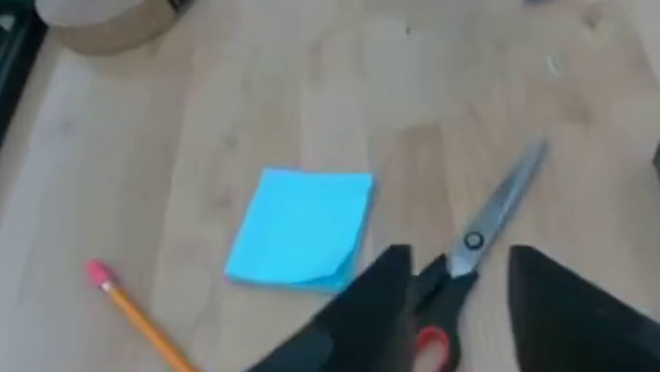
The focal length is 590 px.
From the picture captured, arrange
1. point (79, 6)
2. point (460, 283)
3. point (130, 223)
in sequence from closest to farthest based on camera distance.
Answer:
point (460, 283) → point (130, 223) → point (79, 6)

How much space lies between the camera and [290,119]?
16.57 inches

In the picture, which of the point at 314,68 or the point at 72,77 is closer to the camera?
the point at 314,68

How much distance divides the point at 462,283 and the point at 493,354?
40mm

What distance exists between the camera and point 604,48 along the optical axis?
0.37m

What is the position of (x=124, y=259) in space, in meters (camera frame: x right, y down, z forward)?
(-0.129, 0.047, 0.399)

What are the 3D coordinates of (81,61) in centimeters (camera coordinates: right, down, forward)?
(-21.1, -10.8, 53.4)

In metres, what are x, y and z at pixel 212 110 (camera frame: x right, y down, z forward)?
(-0.085, -0.056, 0.450)

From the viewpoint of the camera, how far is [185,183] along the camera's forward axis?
0.42 meters

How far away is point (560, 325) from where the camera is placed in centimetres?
7.6

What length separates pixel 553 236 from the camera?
31.2cm

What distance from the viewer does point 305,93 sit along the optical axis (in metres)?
0.43

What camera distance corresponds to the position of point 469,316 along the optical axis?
30.4cm

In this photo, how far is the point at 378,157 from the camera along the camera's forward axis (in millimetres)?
379

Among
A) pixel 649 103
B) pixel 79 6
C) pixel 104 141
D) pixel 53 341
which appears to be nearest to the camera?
pixel 649 103

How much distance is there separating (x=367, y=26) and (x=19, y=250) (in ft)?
0.95

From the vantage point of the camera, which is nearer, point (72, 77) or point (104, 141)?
point (104, 141)

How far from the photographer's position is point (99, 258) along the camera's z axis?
0.41 meters

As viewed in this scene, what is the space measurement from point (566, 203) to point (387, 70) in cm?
16.3

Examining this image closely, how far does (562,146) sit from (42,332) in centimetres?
33.6

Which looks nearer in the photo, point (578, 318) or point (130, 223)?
point (578, 318)

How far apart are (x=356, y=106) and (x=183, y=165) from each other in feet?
0.42

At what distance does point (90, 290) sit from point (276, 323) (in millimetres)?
132
